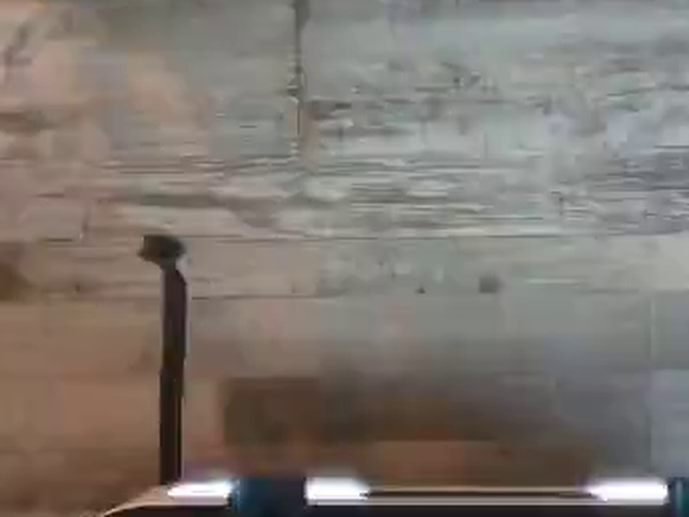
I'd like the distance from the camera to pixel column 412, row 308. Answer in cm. 99.1
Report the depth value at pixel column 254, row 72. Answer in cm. 101.9
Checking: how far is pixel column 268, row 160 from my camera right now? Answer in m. 1.013
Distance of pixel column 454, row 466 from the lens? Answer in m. 0.978
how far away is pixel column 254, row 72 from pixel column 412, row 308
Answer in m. 0.237
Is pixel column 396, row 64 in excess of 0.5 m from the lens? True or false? true
